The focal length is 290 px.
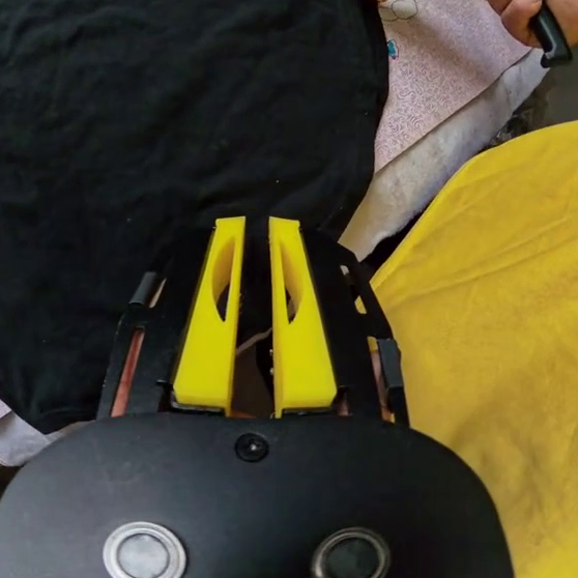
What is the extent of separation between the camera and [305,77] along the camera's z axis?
19.6 centimetres

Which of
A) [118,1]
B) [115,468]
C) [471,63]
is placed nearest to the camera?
[115,468]

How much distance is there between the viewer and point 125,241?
19.0cm

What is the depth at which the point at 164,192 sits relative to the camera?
0.189 m

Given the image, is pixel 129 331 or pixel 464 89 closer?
pixel 129 331

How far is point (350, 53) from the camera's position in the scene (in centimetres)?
20.3

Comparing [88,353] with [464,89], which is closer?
[88,353]

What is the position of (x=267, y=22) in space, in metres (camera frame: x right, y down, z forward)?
(-0.009, -0.217, 0.173)

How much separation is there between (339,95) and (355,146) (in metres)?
0.047

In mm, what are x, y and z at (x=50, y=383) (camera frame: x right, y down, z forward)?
(-199, 95, 195)

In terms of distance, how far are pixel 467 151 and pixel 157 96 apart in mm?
327

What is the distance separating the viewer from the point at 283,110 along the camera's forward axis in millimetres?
197

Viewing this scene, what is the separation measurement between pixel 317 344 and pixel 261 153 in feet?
0.551

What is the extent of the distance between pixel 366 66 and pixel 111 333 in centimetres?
31.9

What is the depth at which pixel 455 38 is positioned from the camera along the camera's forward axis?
24.0 centimetres

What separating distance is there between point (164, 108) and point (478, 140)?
344mm

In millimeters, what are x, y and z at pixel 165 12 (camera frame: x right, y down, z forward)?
(-94, -220, 149)

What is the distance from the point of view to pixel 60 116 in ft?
0.485

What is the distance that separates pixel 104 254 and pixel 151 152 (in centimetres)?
8.5

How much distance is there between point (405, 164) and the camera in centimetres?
25.5

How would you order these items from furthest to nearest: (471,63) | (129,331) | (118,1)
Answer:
(471,63) → (118,1) → (129,331)

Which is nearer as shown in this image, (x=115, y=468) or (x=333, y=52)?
(x=115, y=468)

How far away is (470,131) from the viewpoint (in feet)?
0.898
